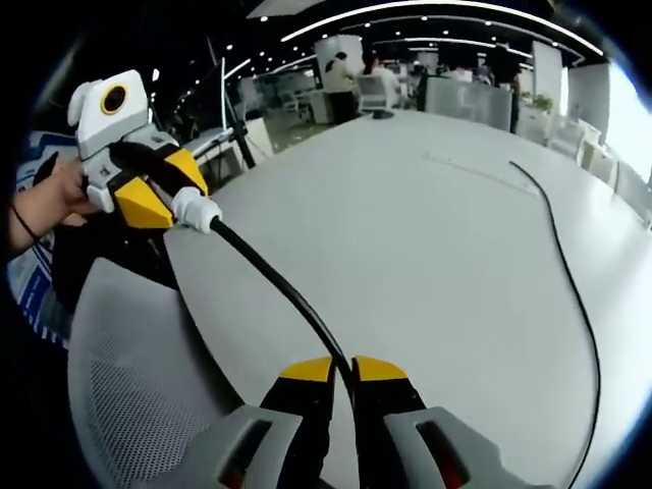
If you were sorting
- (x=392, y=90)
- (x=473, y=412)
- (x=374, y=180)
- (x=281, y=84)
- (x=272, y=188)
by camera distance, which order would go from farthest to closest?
(x=281, y=84) → (x=392, y=90) → (x=272, y=188) → (x=374, y=180) → (x=473, y=412)

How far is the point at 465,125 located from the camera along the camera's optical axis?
672 mm

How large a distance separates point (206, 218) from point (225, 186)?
552 mm

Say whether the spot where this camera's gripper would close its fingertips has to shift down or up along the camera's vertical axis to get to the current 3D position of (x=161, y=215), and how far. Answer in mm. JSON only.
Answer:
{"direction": "up", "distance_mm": 87}

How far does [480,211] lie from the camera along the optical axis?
30.0cm

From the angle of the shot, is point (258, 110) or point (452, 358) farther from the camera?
point (258, 110)

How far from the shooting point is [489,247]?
0.248 meters

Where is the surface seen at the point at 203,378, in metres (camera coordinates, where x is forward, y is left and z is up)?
(0.193, 0.161, -0.152)

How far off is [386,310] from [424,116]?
973 millimetres

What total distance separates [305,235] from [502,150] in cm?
67.8

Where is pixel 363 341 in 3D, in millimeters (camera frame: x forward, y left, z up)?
(202, -28, -88)

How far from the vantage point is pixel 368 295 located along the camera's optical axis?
23.9cm

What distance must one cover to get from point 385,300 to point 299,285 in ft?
0.353

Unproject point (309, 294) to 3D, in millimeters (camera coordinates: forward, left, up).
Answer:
(254, 32, -49)

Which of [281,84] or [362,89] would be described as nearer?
[362,89]

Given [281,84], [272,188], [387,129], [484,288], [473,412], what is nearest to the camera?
[473,412]

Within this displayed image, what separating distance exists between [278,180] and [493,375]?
1.790 ft

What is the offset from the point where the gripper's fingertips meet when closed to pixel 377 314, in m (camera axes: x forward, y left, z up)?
(0.095, -0.040, -0.003)

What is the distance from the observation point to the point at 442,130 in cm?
61.6

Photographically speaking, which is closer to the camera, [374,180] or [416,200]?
[416,200]

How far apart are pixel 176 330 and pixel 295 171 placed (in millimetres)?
444

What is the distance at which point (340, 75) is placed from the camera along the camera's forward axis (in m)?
2.532

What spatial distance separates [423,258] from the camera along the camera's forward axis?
0.259 metres

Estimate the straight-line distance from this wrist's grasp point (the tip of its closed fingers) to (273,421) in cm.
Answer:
8.2

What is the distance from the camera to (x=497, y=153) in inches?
18.10

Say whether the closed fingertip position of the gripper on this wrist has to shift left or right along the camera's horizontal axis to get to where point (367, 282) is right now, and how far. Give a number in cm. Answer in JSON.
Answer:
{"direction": "right", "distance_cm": 3.3}

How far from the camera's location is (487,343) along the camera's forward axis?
16.7 cm
